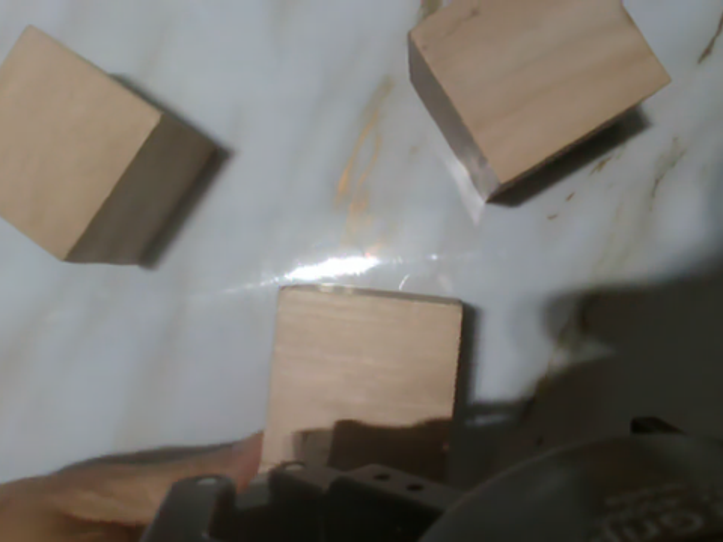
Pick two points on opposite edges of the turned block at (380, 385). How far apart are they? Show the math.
True span ≈ 5.9 cm
Endpoints: (272, 375), (453, 393)
Span in the image = √((453 - 272)² + (393 - 375)²) = 182 px
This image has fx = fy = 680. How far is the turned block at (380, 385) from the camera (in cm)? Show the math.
Distance from the camera = focal length × true span / span in the image = 680 × 5.9 / 182 = 22.0 cm
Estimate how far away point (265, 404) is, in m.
0.284
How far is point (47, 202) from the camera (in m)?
0.230
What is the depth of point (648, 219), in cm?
27.5
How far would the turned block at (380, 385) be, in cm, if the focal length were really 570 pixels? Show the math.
Distance from the camera = focal length × true span / span in the image = 570 × 5.9 / 182 = 18.5 cm
